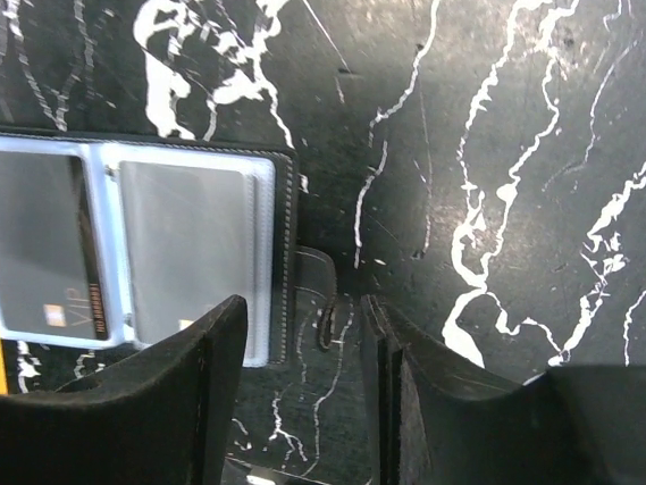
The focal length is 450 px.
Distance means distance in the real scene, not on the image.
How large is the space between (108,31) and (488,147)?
0.152m

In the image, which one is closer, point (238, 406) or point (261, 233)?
point (261, 233)

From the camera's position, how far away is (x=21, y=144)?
0.181 metres

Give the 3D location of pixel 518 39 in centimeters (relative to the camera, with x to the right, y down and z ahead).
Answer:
(6.8, -7.1, 15.6)

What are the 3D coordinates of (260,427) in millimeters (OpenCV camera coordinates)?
(-33, 97, 231)

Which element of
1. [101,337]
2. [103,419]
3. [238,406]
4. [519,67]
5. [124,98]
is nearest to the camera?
[103,419]

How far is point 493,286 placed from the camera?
188 millimetres

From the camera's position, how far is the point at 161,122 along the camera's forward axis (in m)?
0.182

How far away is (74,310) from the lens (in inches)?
7.97

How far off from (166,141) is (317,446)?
0.167 meters

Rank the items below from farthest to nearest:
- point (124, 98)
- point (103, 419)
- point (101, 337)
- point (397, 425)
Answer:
1. point (101, 337)
2. point (124, 98)
3. point (397, 425)
4. point (103, 419)

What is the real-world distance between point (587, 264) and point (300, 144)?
126mm

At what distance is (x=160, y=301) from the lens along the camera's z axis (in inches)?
7.80

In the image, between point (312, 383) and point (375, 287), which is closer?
point (375, 287)

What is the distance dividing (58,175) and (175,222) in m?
0.050

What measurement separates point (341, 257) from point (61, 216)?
11.9 cm

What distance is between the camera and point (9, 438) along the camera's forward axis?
40 millimetres

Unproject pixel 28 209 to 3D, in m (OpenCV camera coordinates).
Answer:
(-0.124, -0.014, 0.188)

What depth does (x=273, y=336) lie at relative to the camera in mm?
203

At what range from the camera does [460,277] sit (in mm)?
188

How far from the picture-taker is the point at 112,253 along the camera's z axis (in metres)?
0.192

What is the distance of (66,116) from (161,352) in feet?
0.468

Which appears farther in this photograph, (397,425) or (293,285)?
(293,285)
